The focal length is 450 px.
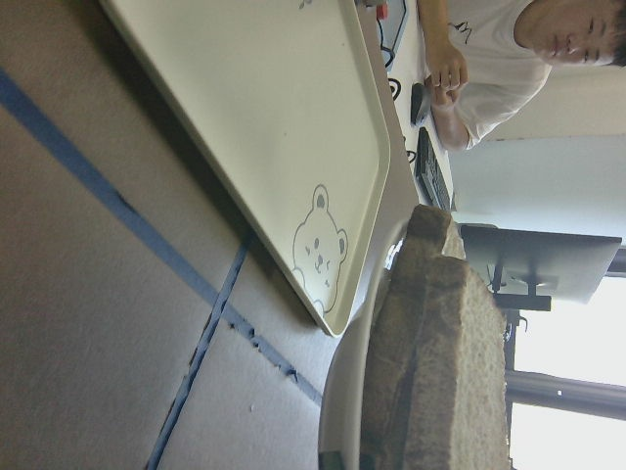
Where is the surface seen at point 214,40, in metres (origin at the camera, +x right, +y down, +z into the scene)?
(-0.059, -0.118, 0.273)

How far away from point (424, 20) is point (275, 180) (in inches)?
40.53

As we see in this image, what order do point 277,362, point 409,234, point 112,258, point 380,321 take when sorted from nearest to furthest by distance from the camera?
point 380,321
point 409,234
point 112,258
point 277,362

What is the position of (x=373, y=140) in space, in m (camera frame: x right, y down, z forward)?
(0.071, -0.115, 0.541)

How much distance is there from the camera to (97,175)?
205mm

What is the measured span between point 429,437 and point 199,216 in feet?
0.598

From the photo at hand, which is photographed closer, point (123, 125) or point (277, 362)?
point (123, 125)

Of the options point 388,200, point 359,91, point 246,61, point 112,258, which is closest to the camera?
point 112,258

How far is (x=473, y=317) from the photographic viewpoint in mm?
164

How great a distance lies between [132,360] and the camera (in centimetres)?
22.7

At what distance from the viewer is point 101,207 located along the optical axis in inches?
8.17

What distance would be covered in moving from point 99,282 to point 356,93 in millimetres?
358

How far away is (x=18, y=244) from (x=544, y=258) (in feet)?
3.780

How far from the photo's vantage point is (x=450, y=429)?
136 millimetres

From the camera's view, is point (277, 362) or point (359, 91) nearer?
point (277, 362)

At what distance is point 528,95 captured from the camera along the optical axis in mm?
1402

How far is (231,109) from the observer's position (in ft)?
0.946

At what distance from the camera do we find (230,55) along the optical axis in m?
0.287

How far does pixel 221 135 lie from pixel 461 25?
126.3 cm

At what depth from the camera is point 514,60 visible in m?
1.332

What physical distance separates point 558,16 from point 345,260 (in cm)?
103.2

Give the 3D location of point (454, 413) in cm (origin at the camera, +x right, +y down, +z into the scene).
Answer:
(4.3, 5.4, 13.9)

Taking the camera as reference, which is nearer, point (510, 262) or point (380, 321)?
point (380, 321)
